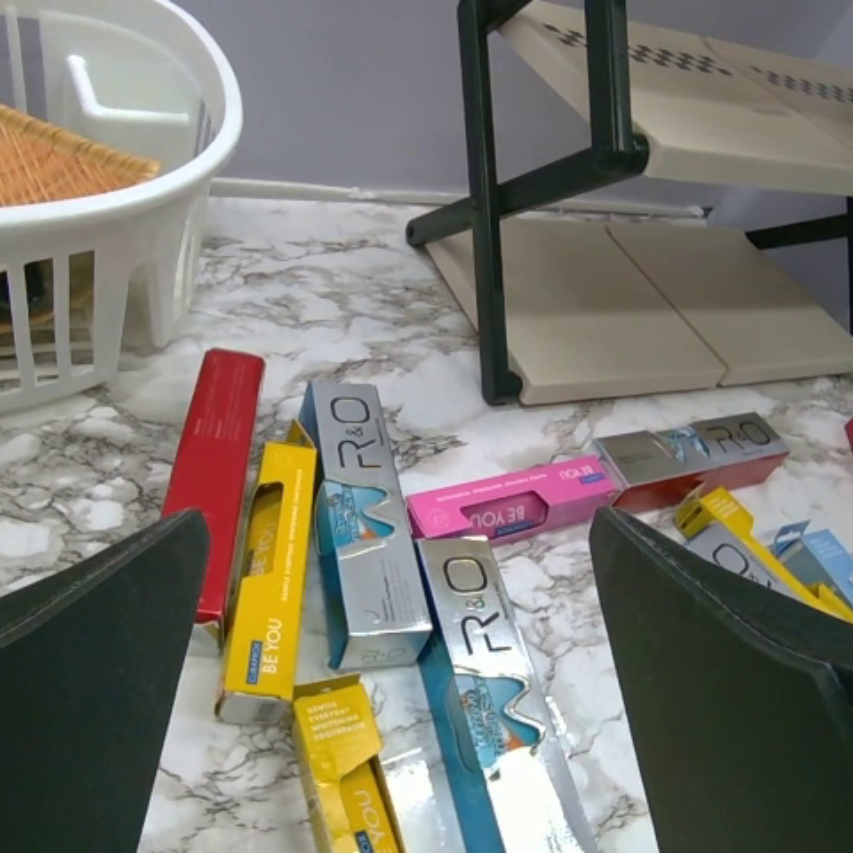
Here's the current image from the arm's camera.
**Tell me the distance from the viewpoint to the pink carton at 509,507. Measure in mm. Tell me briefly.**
Its depth is about 464 mm.

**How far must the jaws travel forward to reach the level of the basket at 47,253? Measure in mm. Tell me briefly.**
Still 211 mm.

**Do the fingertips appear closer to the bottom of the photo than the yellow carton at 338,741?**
No.

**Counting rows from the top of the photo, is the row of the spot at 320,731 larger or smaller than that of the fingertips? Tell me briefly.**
The row number is larger for the spot at 320,731.

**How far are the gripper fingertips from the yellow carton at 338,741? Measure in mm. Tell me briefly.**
It's 223 mm.

